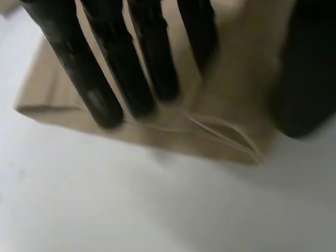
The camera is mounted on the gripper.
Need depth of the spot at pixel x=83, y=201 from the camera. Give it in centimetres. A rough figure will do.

Roughly 33 cm.

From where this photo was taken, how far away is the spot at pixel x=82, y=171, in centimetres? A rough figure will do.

I'd estimate 34 cm.

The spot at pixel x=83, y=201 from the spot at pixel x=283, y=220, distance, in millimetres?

approx 216 mm

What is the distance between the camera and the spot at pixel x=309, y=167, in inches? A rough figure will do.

Roughly 9 in.

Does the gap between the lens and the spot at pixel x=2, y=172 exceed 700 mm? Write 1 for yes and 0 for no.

0

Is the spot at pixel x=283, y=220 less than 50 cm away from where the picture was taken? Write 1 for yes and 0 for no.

1

